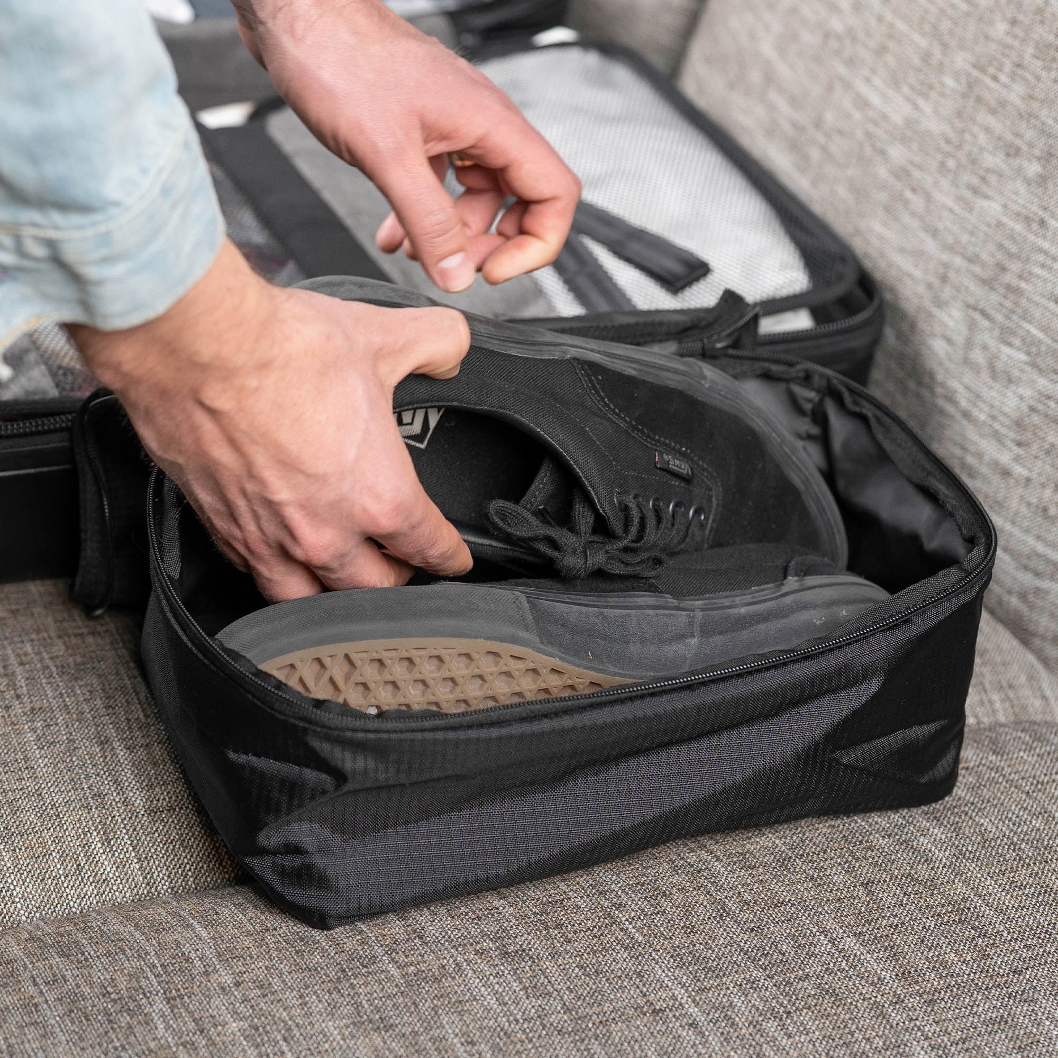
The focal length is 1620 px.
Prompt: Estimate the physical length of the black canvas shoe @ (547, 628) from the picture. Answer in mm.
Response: About 280 millimetres.

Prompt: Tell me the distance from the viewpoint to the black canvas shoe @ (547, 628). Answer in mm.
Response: About 692 millimetres.

